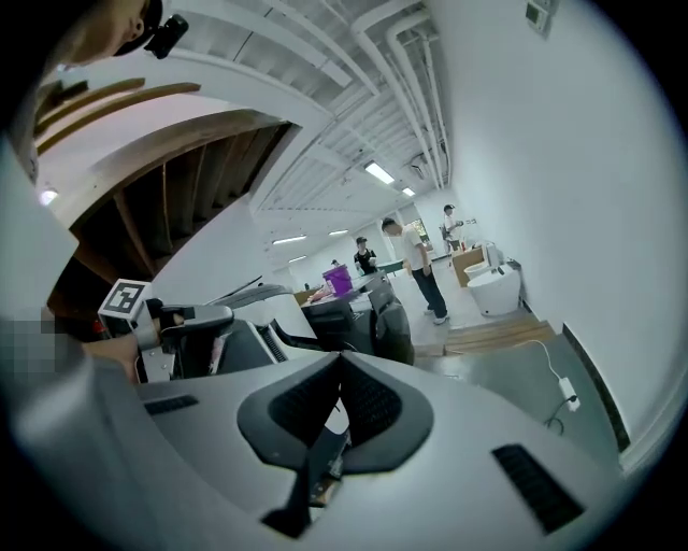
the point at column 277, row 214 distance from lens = 320 cm.
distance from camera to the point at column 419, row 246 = 201 cm.
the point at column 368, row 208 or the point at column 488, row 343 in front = The point at column 488, row 343.
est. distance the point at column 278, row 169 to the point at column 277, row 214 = 163 cm.
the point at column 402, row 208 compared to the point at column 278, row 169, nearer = The point at column 278, row 169.
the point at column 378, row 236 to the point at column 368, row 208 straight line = 106 cm.
